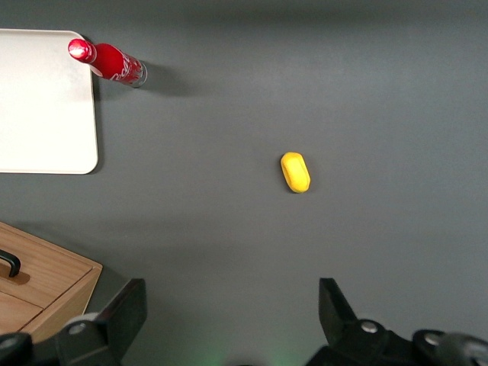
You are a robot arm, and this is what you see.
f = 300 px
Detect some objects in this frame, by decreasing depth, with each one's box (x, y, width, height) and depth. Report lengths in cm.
white tray: [0, 29, 98, 145]; 57.2 cm
yellow object: [281, 152, 29, 41]; 54.7 cm
wooden drawer box: [0, 223, 102, 119]; 51.3 cm
red bottle: [68, 39, 79, 49]; 41.8 cm

